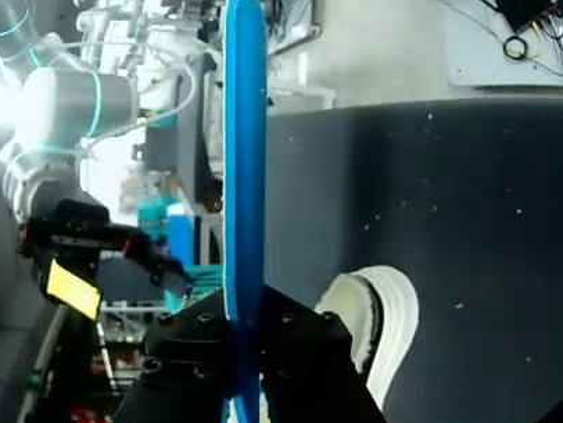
What's the depth to the insole @ 244,162, in inches? Just the number.
=> 3.0
Need depth of point 370,362 from the camera. (Unit: inches) Just the number.
=> 7.9
how far away is point 4,298 from the camera in this shot
(Unit: inches) Just the number.
=> 97.4
How far does the camera sit from point 420,316, in inches? Just the number.
=> 8.2
How much distance separates the camera from point 117,344, in inches? Just the number.
=> 139.1
Distance from camera to point 15,261: does it exceed 62 inches?
=> yes
nearer the camera? point 241,341 or point 394,260
=> point 241,341
Any idea how far the insole @ 244,162 is from point 241,341, in inches? Just the number.
=> 2.1
